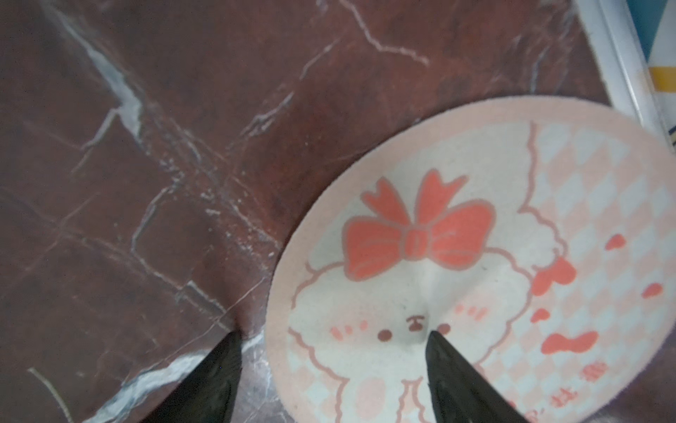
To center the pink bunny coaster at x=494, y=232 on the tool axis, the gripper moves 6cm right and 4cm up.
